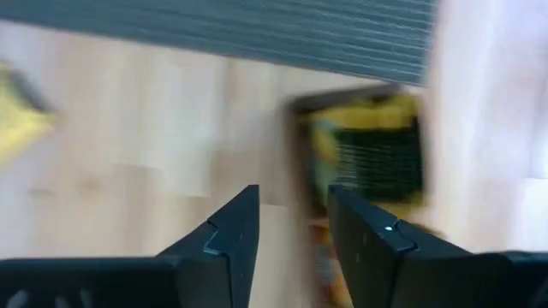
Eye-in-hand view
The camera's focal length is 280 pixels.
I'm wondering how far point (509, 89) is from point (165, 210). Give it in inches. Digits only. 11.9
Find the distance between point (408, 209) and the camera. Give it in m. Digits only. 0.157
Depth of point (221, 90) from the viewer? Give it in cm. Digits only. 22.2
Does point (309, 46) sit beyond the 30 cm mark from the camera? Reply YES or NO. NO
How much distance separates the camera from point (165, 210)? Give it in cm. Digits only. 22.7
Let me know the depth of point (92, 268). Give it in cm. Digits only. 3.4
